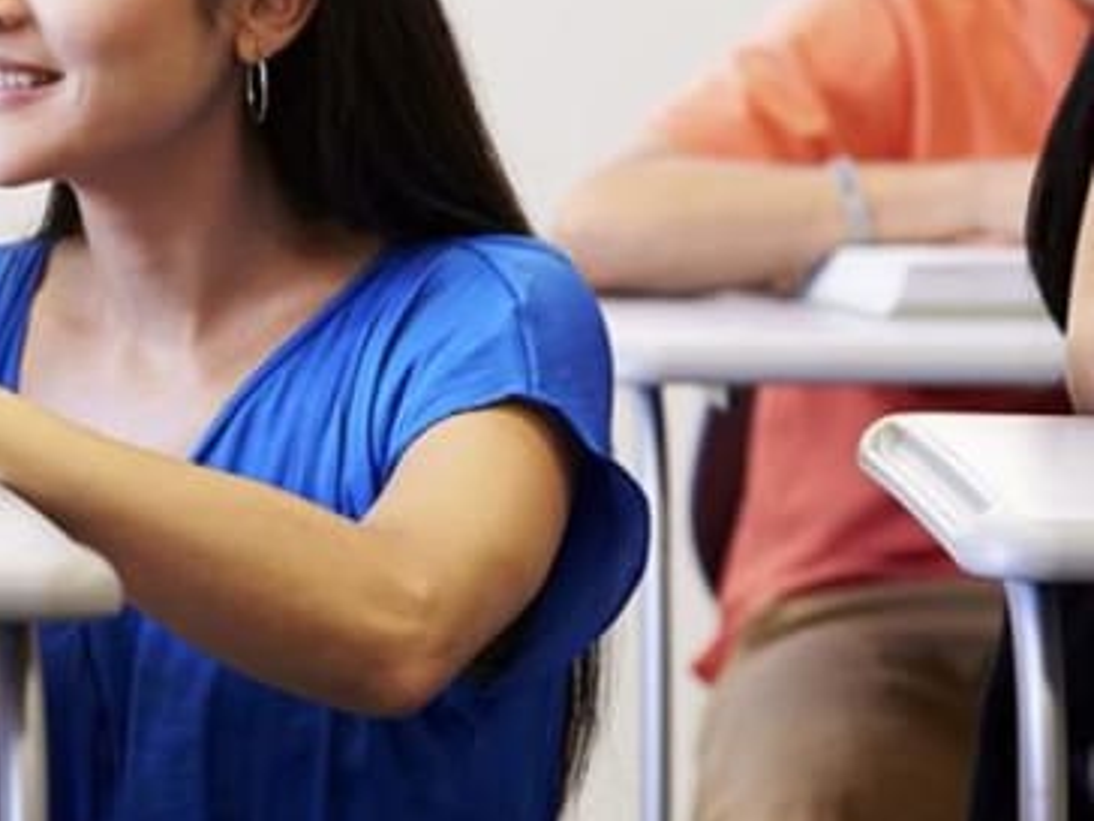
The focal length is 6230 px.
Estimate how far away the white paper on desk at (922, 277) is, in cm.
336.9
